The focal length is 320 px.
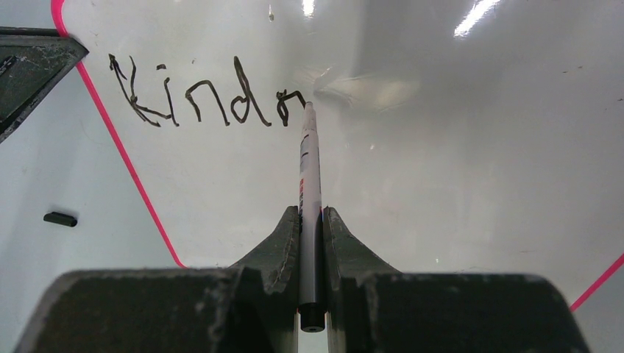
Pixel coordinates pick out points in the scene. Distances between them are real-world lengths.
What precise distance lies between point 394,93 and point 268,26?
0.086m

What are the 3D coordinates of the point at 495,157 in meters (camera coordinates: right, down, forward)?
(0.123, -0.014, 0.215)

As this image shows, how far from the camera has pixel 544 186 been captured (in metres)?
0.223

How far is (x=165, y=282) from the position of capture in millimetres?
34

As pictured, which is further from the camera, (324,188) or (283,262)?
(324,188)

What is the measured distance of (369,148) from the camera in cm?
22.4

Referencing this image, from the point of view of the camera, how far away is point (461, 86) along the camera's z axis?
0.620ft

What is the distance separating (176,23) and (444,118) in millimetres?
176

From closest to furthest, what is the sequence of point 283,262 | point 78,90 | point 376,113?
point 283,262 → point 376,113 → point 78,90

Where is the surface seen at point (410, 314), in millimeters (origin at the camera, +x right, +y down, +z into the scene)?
(10, 14, 32)

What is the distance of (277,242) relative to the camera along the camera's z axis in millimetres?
100

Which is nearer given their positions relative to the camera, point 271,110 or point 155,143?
point 271,110

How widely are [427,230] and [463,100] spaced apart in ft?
0.381

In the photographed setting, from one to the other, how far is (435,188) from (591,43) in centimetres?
12.0

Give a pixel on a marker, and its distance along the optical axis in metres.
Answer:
(309, 170), 0.151 metres

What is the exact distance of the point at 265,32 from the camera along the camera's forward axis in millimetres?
185

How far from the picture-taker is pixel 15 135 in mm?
453

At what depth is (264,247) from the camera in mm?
96
